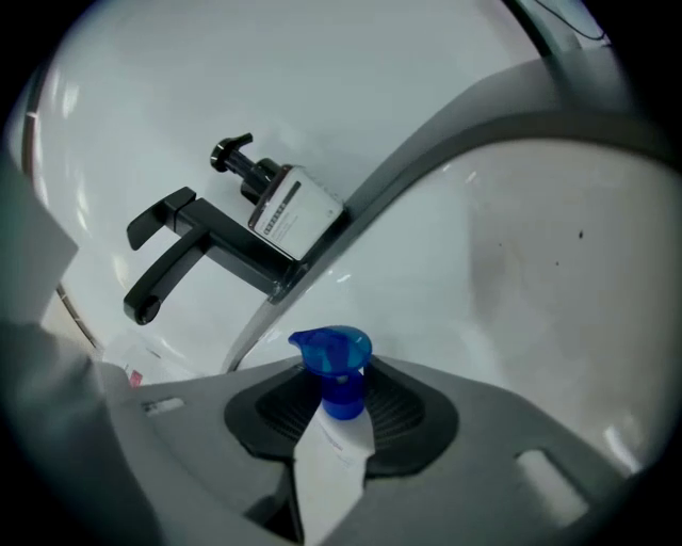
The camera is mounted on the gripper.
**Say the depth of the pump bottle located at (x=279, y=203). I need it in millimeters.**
That's 121 mm.

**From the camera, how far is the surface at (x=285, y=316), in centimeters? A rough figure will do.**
The camera is 17 cm from the surface at (x=285, y=316).

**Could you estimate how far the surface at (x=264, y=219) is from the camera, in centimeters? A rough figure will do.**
13 cm or so.

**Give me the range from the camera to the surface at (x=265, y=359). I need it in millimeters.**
206 mm or so.

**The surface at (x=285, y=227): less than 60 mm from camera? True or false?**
false

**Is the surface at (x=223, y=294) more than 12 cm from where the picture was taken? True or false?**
true

